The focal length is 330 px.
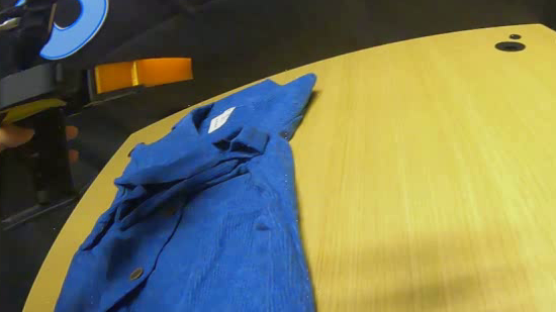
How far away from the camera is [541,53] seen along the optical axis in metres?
0.367

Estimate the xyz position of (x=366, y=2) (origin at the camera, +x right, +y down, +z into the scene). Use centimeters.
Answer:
(15.1, -34.9, 55.4)

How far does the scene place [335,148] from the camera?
37.2cm

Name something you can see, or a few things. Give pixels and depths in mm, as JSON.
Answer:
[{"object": "blue button-up shirt", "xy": [199, 239], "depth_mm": 328}, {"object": "wooden table", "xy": [523, 219], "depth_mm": 183}]

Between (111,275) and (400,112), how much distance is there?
430mm

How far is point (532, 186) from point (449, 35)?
480mm

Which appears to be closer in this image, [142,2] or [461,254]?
[461,254]

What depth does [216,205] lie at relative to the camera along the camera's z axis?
1.193 ft

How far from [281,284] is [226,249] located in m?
0.090

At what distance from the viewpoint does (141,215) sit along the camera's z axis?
43.1 centimetres

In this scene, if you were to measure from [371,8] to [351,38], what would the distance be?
0.088 m

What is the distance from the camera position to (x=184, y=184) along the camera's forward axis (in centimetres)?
41.4

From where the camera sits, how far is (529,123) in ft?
0.855

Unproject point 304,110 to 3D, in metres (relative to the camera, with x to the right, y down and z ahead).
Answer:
(0.039, -0.080, 0.498)

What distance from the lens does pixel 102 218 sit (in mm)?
464

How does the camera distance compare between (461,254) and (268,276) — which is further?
(268,276)

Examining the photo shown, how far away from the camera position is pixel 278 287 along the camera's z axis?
8.80 inches
